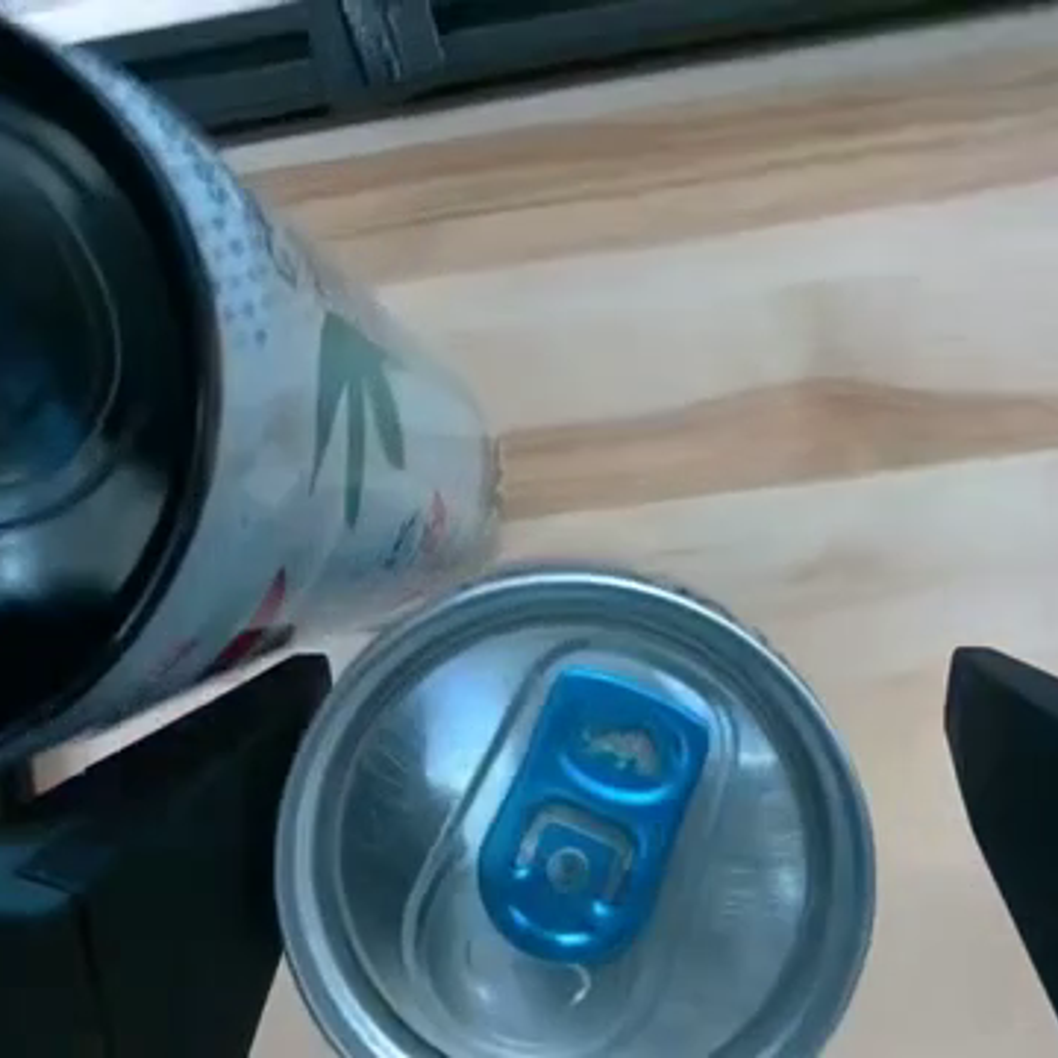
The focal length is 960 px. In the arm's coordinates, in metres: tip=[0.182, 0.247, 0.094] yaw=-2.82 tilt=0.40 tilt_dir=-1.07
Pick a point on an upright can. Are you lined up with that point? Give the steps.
Upright can: pixel (574, 847)
Spot straight below the gripper: (637, 703)
Gap right in the picture ≈ -0.006 m
Gap up in the picture ≈ -0.011 m
Picture right, in the arm's axes = (cos(yaw), sin(yaw)) = (cos(-2.82), sin(-2.82)) = (-0.949, -0.316)
Picture up, in the arm's axes = (-sin(yaw), cos(yaw)) = (0.316, -0.949)
Move = gap right × picture right + gap up × picture up = -0.006 × (-0.949, -0.316) + (-0.011) × (0.316, -0.949) = (0.002, 0.012) m
New position = tip + move = (0.182, 0.247) + (0.002, 0.012) = (0.184, 0.259) m
Distance to move = √(0.002² + 0.012²) = 0.012 m
Lined up (within 0.02 m)? 0.012 < 0.02, so yes
